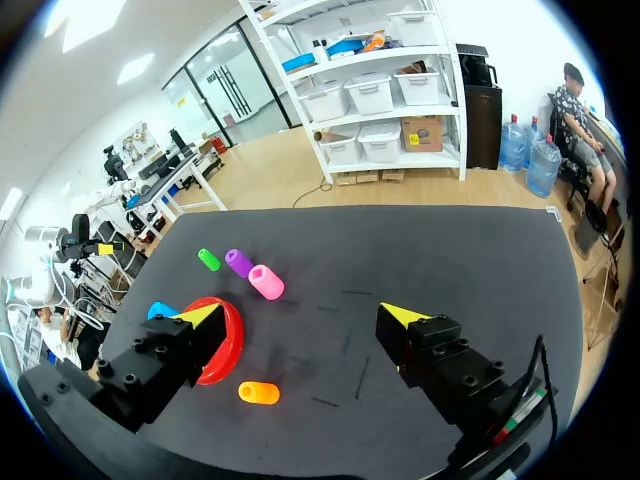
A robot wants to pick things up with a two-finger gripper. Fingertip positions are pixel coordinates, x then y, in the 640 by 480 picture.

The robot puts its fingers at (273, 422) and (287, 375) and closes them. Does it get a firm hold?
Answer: No

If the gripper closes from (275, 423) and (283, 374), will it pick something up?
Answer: No

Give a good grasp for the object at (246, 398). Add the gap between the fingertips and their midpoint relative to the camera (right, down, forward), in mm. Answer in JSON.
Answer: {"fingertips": [[261, 410], [262, 376]], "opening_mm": 50, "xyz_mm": [-59, 206, 211]}

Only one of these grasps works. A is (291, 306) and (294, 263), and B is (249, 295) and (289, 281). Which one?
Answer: B

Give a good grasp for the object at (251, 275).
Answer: [[256, 296], [280, 271]]

